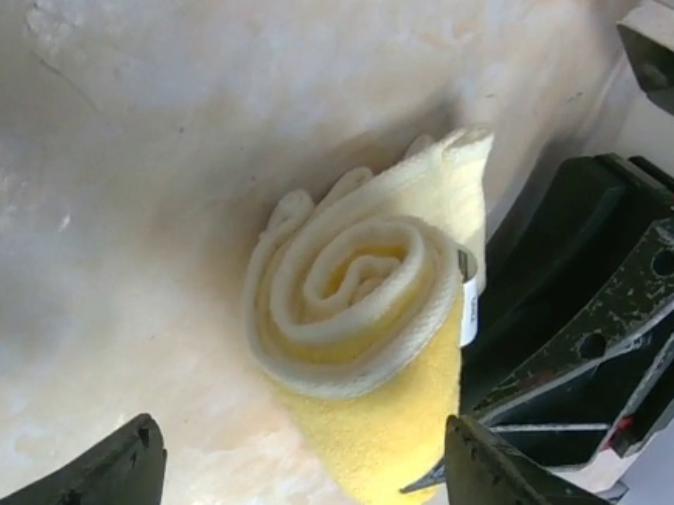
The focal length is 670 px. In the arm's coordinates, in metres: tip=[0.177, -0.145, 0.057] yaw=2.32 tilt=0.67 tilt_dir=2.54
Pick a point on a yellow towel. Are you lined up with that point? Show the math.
Yellow towel: pixel (352, 293)
Where the gripper would land if lowered vertically: (189, 318)
Gap right in the picture ≈ 0.027 m
Gap up in the picture ≈ 0.016 m
Picture right, in the arm's axes = (cos(yaw), sin(yaw)) = (cos(2.32), sin(2.32)) = (-0.681, 0.732)
Picture up, in the arm's axes = (-sin(yaw), cos(yaw)) = (-0.732, -0.681)
Move = gap right × picture right + gap up × picture up = 0.027 × (-0.681, 0.732) + 0.016 × (-0.732, -0.681) = (-0.030, 0.009) m
Goal = tip + move = (0.177, -0.145) + (-0.030, 0.009) = (0.147, -0.136) m
Distance to move = √((-0.030)² + 0.009²) = 0.031 m
Lined up (within 0.02 m)? 0.031 ≥ 0.02, so no
